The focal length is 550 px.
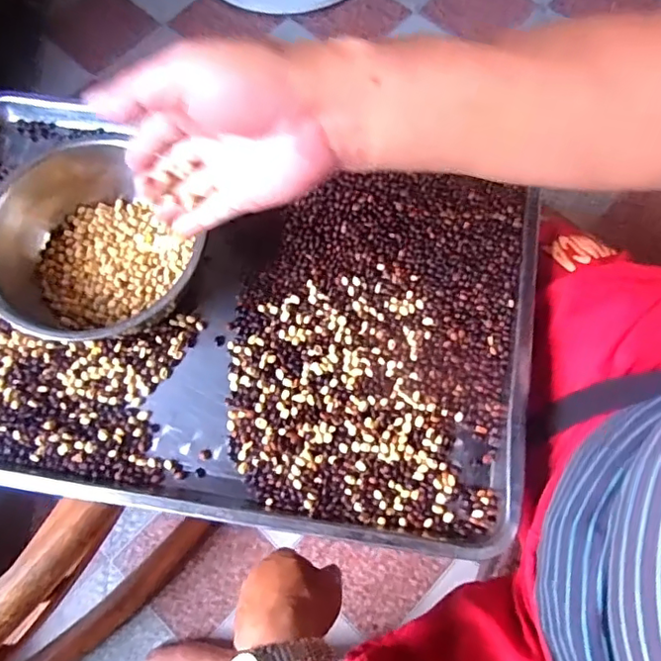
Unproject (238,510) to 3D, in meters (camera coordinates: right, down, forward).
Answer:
(-0.074, 0.148, 0.445)

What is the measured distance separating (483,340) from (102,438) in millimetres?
348

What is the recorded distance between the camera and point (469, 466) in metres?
0.47

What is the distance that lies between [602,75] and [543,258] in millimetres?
266

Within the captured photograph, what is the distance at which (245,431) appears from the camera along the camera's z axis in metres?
0.48

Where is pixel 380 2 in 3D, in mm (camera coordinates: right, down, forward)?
(108, -695, 1214)

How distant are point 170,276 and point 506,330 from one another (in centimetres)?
31.4

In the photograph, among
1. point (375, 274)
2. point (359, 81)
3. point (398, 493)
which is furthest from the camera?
point (375, 274)

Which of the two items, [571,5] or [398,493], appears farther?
[571,5]

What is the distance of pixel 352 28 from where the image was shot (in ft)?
3.94

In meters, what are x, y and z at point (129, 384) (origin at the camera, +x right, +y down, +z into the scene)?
(-0.181, 0.050, 0.501)

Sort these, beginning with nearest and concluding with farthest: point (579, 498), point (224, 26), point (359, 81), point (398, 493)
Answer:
point (359, 81) → point (579, 498) → point (398, 493) → point (224, 26)

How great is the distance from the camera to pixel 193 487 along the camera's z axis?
1.542ft

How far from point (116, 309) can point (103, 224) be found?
90 millimetres

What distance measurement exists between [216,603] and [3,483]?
17.97 inches

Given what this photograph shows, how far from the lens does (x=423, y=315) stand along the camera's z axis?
0.51 metres

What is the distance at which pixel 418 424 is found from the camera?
478 mm

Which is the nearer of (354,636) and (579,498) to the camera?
(579,498)

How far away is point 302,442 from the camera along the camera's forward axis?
1.556ft

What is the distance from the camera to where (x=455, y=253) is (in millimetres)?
519

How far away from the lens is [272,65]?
277mm

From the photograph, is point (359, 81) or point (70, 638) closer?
point (359, 81)

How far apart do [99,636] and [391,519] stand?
1.802 feet
